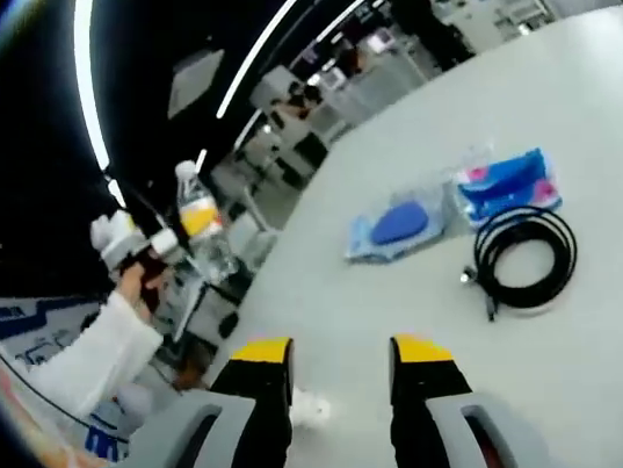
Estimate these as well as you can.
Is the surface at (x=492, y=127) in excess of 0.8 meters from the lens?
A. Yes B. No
B. No
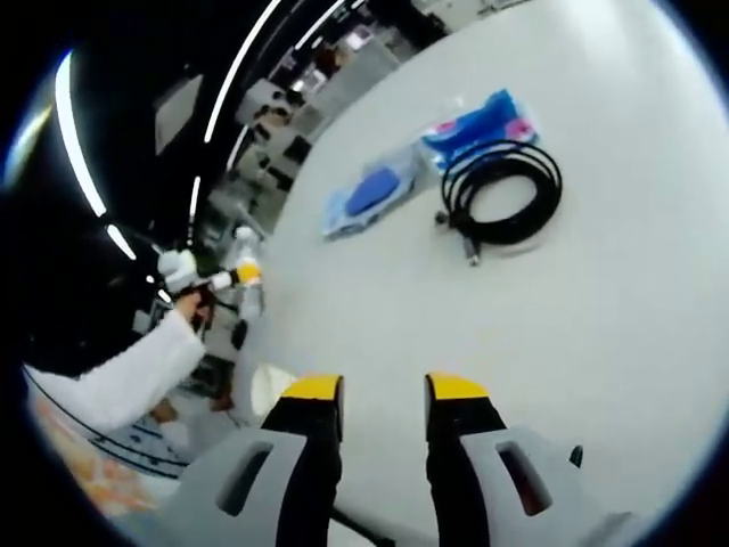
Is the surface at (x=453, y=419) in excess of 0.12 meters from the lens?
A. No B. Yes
A. No
